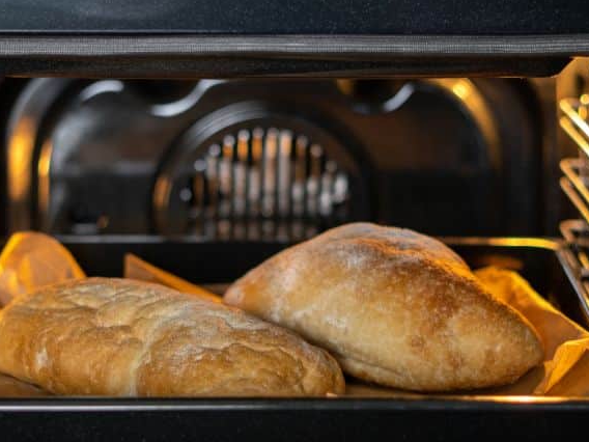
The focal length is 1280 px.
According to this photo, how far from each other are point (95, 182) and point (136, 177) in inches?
2.1

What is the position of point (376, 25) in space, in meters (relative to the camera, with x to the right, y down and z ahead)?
(0.07, -0.16, 1.05)

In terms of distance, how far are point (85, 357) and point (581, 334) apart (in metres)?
0.50

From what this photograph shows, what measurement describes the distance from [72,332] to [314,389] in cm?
25

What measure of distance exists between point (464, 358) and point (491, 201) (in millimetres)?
514

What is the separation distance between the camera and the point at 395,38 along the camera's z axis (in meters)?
1.05

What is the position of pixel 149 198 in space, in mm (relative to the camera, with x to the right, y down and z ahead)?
(-191, -29, 1689)

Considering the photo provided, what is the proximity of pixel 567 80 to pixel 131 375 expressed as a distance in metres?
0.72

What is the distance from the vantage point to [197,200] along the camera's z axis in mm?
1697

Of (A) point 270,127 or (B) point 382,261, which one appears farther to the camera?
(A) point 270,127

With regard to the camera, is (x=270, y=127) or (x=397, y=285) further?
(x=270, y=127)

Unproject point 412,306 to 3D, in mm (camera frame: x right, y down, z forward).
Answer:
(111, 81, 1202)

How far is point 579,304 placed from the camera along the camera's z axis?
1.41 m

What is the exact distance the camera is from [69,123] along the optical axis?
1.68 metres

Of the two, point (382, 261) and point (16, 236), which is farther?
point (16, 236)

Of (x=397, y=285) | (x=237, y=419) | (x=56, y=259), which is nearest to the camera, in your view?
(x=237, y=419)

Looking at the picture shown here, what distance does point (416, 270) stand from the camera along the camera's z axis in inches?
48.6

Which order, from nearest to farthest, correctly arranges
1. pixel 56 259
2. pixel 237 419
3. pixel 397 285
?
1. pixel 237 419
2. pixel 397 285
3. pixel 56 259

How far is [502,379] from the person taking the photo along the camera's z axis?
121cm

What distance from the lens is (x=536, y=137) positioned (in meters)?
1.65

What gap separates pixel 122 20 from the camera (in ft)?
3.41

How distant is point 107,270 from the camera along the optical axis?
156 centimetres

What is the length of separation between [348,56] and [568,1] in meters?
0.18
